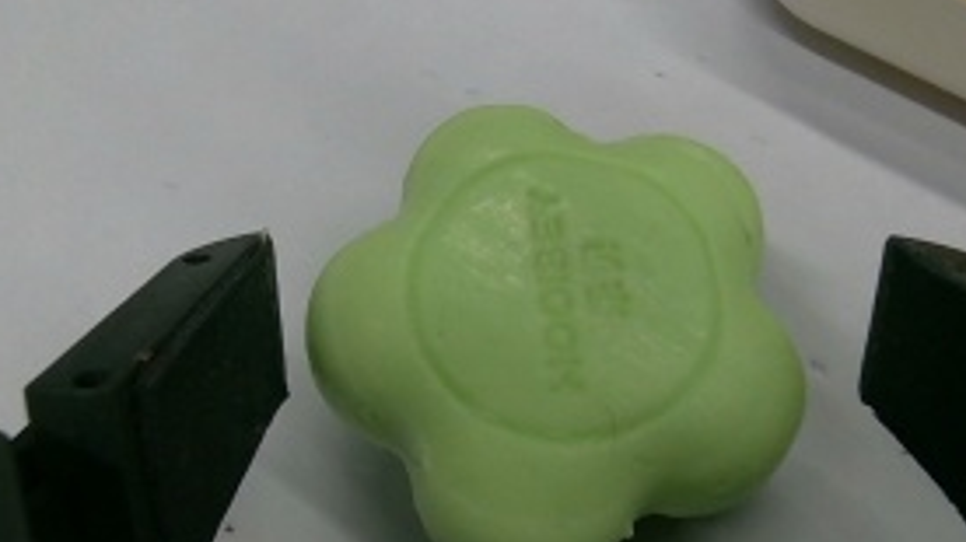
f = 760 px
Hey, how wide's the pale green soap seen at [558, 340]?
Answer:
Looks like 5.9cm.
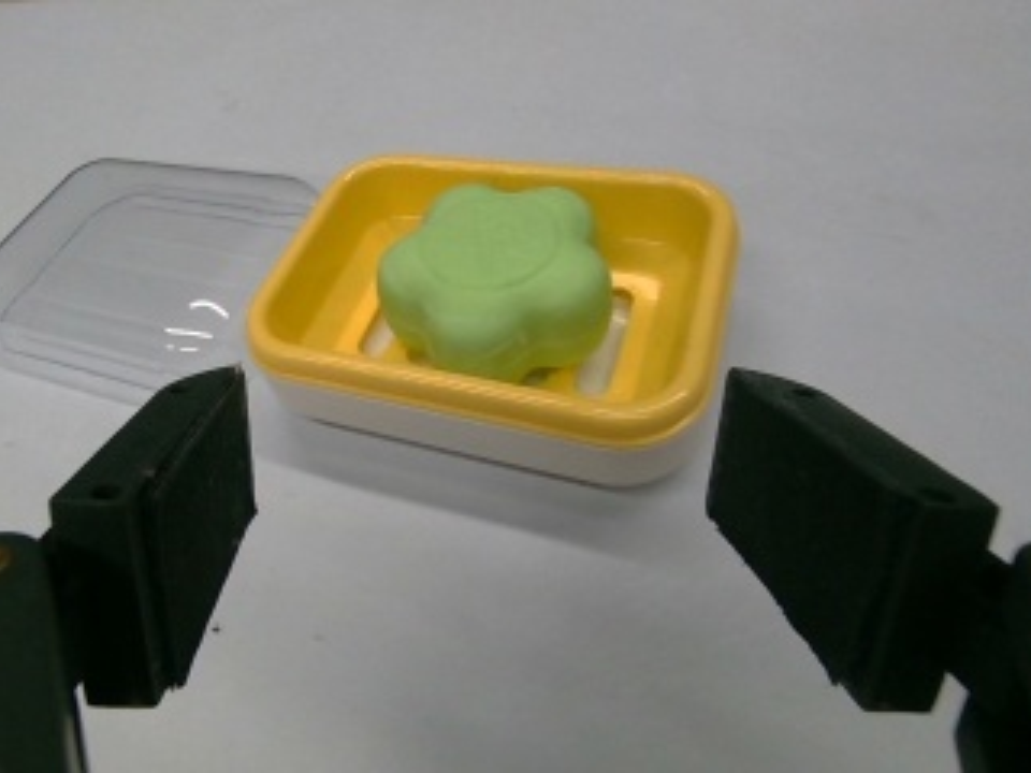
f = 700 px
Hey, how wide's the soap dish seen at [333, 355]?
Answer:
Looks like 13.0cm.
